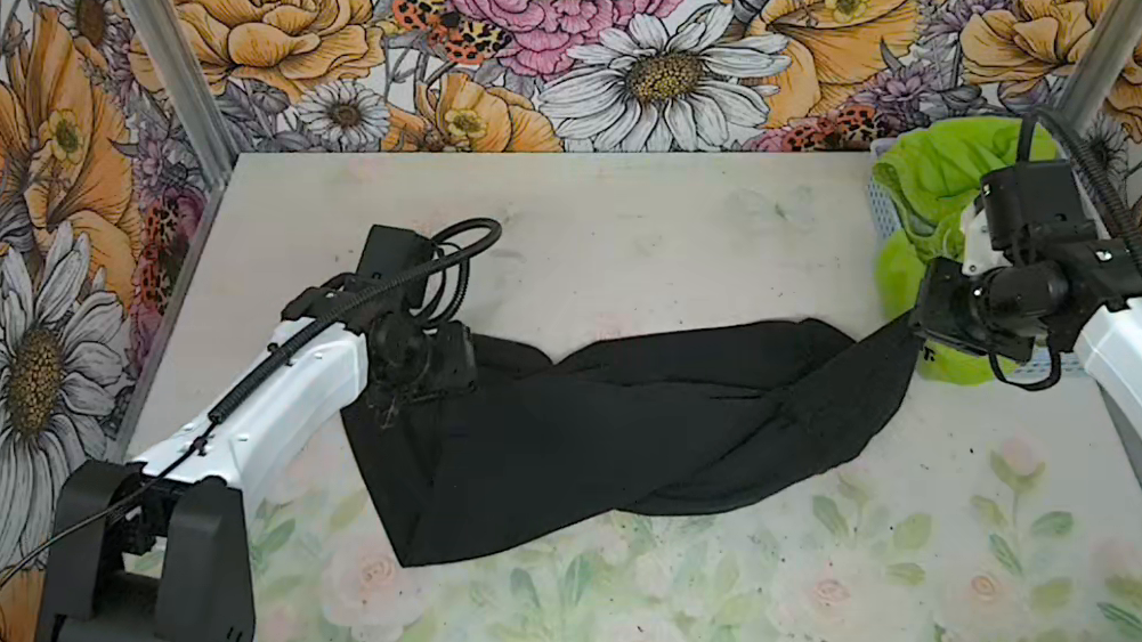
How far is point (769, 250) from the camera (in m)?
1.162
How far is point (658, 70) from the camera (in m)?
1.163
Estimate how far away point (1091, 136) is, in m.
1.182
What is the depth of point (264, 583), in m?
0.866
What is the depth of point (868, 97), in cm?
120.4
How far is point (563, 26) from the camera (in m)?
1.104
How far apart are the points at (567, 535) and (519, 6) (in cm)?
62.8
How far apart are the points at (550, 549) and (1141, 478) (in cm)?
64.6
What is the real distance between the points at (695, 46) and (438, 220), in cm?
41.2
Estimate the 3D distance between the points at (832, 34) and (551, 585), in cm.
74.9
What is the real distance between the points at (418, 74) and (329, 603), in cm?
66.1
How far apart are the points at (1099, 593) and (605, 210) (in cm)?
71.2
